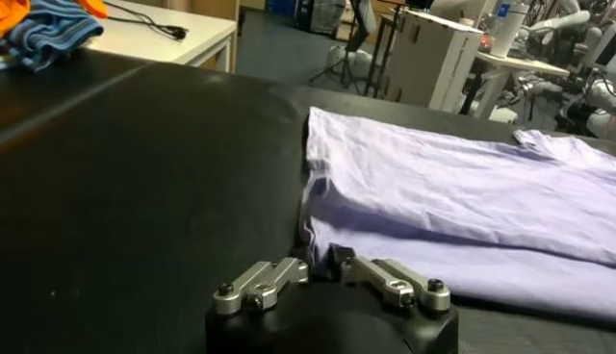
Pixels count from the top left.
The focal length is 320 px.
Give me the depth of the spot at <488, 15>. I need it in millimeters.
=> ~2072mm
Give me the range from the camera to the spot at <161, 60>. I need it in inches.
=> ~22.8in
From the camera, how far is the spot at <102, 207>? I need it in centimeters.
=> ~24.3cm
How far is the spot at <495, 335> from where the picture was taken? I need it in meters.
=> ~0.202m
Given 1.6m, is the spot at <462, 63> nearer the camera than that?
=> Yes
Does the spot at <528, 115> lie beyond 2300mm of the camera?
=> Yes
